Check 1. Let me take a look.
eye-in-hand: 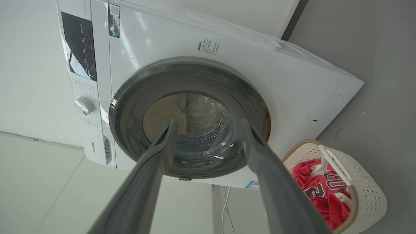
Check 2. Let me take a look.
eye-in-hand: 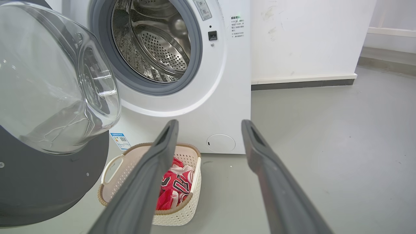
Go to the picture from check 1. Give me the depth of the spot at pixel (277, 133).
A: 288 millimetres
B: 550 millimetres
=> B
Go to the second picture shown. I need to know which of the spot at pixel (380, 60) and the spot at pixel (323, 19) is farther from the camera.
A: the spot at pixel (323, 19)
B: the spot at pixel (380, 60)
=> B
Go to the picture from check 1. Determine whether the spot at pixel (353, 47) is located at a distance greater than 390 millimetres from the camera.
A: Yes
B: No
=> A
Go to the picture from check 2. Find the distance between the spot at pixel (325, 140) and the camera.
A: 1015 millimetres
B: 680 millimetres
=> B
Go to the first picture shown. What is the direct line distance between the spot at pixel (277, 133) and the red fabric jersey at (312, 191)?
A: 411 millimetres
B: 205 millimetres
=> B
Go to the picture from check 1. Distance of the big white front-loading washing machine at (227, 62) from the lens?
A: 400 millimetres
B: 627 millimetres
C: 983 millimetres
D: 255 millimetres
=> A
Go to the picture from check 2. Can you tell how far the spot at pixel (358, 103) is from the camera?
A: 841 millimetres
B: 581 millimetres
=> A
